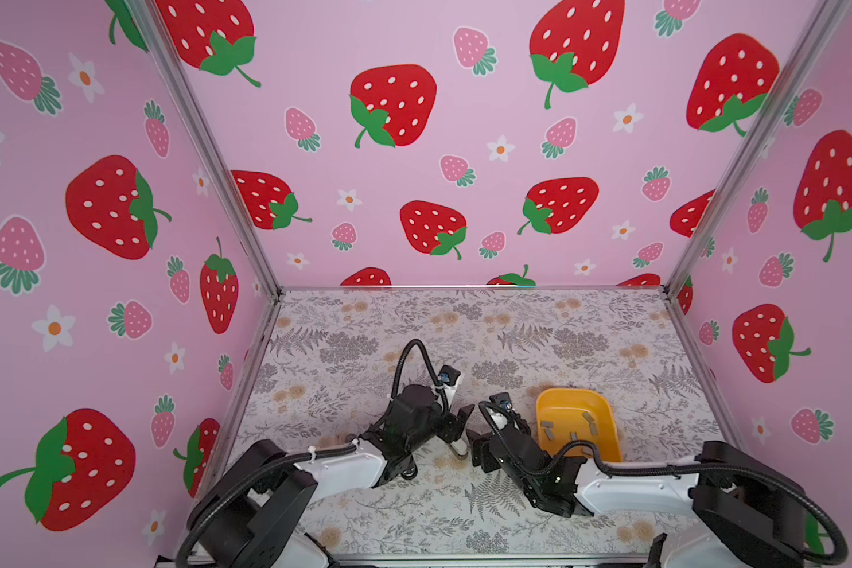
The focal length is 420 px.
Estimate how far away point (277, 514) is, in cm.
44.7
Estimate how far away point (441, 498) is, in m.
0.862
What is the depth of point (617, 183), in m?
1.025
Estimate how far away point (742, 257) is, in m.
1.001
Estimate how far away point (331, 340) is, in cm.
112.6
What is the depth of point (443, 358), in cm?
107.8
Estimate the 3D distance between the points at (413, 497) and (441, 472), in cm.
7.8
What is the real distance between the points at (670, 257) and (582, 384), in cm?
47.9
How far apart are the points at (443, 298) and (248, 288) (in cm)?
53.8
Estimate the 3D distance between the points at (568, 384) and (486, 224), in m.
0.464
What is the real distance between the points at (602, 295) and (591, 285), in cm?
5.5
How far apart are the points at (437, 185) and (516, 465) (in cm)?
69.1
